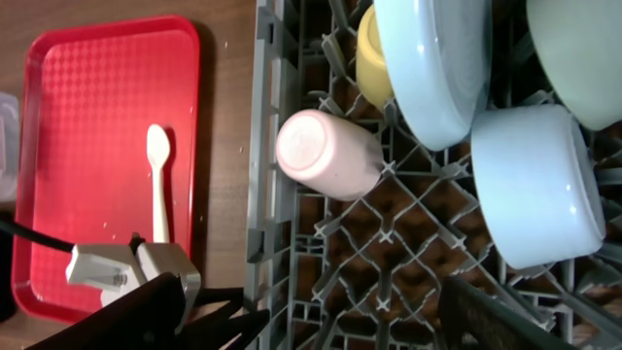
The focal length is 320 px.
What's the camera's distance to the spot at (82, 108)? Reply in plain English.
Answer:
Relative to the camera, the spot at (82, 108) sits at a depth of 0.448 m.
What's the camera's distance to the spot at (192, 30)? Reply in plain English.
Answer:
Relative to the camera, the spot at (192, 30) sits at a depth of 0.389 m.
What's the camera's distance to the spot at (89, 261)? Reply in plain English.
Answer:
Relative to the camera, the spot at (89, 261) sits at a depth of 0.186 m.
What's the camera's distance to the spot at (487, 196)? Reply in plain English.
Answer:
Relative to the camera, the spot at (487, 196) sits at a depth of 0.191 m.
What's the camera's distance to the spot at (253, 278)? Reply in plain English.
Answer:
Relative to the camera, the spot at (253, 278) sits at a depth of 0.263 m.
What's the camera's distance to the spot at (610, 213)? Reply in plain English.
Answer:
Relative to the camera, the spot at (610, 213) sits at a depth of 0.245 m.
